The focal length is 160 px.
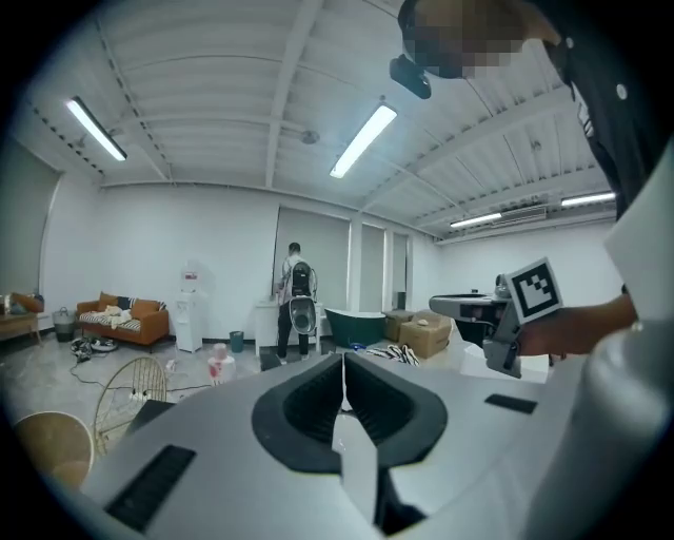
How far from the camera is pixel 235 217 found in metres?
2.35

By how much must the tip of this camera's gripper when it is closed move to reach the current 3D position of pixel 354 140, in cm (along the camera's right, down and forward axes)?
(14.9, -134.6, 121.2)

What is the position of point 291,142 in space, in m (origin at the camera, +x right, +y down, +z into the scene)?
(-0.602, -1.621, 1.655)

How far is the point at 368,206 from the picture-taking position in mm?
2919

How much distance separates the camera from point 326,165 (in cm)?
211.5

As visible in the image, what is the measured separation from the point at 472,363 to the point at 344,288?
99.23 inches

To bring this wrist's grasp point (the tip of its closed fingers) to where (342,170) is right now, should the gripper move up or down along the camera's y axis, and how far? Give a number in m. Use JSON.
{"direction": "up", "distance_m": 1.305}

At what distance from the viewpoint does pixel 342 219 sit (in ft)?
10.84

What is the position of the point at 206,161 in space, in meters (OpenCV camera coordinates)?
(-2.038, -1.683, 1.747)

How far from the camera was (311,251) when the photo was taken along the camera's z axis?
2991 millimetres

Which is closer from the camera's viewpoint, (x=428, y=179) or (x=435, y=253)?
(x=428, y=179)

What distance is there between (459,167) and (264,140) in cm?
269.9

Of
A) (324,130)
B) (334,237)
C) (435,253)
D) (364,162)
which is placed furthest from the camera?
(435,253)

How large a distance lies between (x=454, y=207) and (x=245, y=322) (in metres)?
4.55

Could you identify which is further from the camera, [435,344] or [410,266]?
[410,266]

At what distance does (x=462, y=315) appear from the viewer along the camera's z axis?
0.19 m

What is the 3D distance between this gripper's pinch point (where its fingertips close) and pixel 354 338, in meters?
2.56

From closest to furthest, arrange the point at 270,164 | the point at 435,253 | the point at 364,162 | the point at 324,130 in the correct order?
the point at 324,130
the point at 270,164
the point at 364,162
the point at 435,253

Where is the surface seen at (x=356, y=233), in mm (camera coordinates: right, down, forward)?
(380, -786, 3317)

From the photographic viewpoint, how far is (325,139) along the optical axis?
63.50 inches

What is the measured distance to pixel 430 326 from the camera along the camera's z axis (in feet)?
7.53

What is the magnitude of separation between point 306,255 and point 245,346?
1899 millimetres

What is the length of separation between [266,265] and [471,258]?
5.02m

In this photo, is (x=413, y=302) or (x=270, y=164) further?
(x=413, y=302)

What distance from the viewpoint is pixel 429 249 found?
437.0 cm

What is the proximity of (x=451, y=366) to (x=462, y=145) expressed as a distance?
2798 millimetres

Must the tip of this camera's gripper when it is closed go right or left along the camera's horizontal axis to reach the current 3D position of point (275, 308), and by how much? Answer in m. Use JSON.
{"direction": "left", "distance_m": 0.908}
